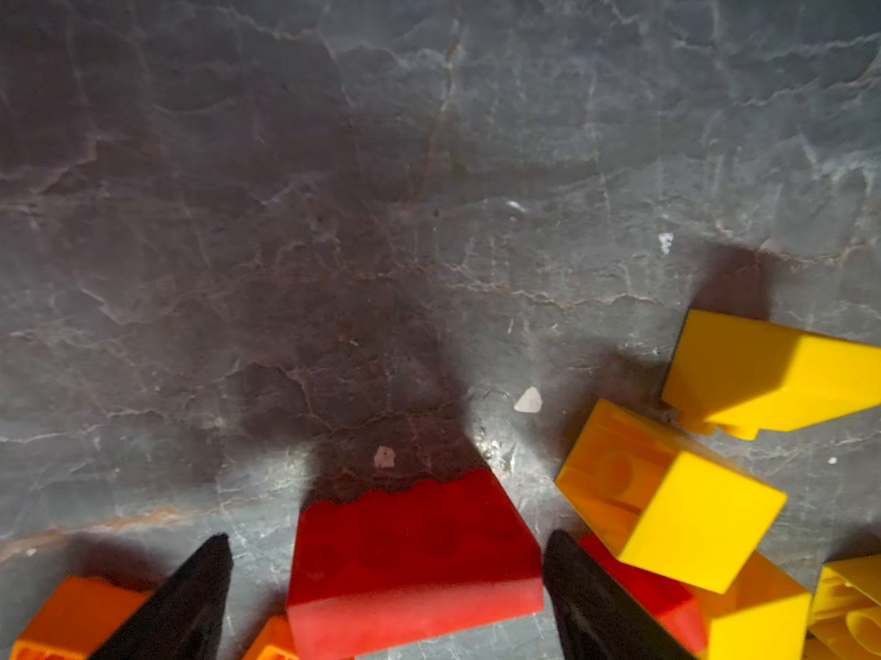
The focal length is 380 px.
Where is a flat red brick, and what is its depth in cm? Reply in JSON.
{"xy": [412, 564], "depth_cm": 9.5}
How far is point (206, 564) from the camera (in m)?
0.082
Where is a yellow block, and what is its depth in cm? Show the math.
Position in the image: (671, 505)
Edges: (629, 564), (692, 451)
Apparent size = √((692 − 629)² + (564 − 451)²) = 129 px
Physical size ≈ 3.2 cm
Distance from the camera = focal length × physical size / apparent size = 380 × 3.2 / 129 = 9.4 cm
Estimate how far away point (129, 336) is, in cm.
10.1
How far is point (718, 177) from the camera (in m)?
0.110
